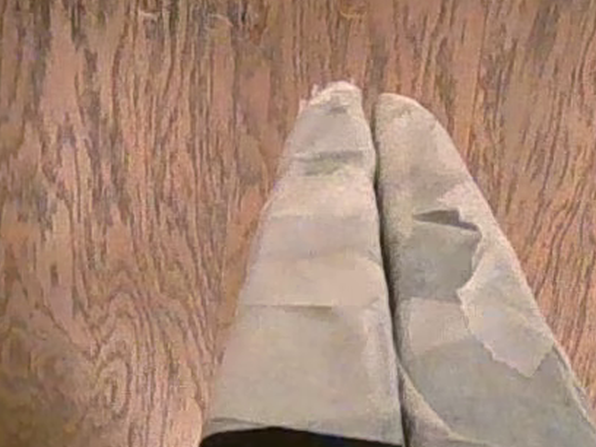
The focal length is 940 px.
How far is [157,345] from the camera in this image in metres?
0.532

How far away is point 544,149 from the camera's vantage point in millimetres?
516

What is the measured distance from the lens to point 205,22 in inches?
19.39

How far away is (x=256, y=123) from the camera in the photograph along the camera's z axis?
19.90 inches

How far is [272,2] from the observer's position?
491mm

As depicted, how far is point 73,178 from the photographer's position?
0.509 metres

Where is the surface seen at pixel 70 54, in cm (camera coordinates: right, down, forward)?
(-12.2, -9.0, 49.3)

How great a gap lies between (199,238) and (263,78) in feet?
0.312

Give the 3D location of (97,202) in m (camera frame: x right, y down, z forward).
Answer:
(-0.111, -0.012, 0.512)

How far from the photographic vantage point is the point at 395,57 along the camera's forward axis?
501mm

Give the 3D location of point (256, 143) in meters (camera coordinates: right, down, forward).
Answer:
(-0.024, -0.044, 0.508)

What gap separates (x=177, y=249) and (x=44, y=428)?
131mm

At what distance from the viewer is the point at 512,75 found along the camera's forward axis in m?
0.505

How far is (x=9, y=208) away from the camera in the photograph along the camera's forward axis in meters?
0.511
